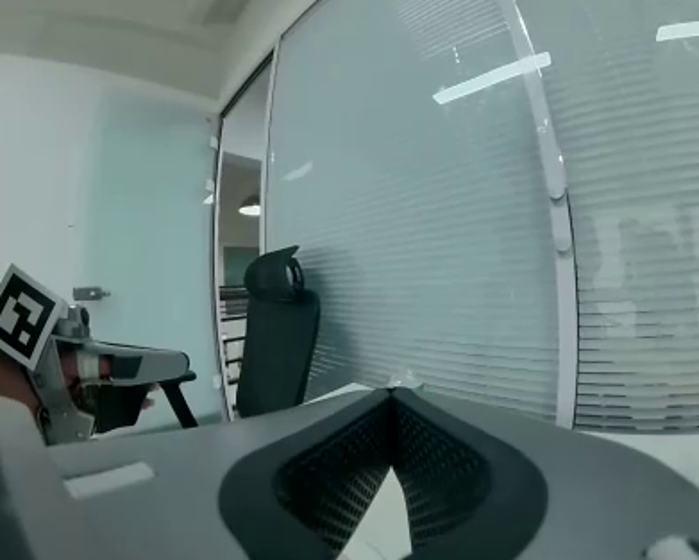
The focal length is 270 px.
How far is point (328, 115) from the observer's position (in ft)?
2.856

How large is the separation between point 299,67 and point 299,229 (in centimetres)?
77.6

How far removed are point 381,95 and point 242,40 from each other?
1.960m

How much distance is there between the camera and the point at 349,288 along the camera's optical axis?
0.814 m

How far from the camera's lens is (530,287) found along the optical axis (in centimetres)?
44.1

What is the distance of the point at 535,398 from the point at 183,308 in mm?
2020

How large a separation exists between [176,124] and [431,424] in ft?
7.943

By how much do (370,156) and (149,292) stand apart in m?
1.697

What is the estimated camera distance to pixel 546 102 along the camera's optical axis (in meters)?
0.370

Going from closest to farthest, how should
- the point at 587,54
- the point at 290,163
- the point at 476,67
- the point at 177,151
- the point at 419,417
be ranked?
1. the point at 419,417
2. the point at 587,54
3. the point at 476,67
4. the point at 290,163
5. the point at 177,151

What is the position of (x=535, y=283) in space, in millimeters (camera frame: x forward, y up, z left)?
(433, -12, -347)

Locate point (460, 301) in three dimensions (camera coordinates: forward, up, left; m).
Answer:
(0.554, -0.050, -0.240)

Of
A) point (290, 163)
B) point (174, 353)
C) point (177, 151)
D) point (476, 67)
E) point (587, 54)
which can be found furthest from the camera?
point (177, 151)

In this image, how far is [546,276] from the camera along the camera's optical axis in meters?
0.417

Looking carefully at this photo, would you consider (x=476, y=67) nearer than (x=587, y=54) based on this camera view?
No

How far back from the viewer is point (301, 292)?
0.796 meters

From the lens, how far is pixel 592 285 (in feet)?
1.155

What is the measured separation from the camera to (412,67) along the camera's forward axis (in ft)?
1.976

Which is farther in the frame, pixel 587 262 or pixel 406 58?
pixel 406 58

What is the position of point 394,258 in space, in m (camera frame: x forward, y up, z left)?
(0.685, 0.055, -0.114)

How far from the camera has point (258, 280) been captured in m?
0.960

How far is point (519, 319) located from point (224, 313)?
2.181 m

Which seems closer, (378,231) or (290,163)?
(378,231)
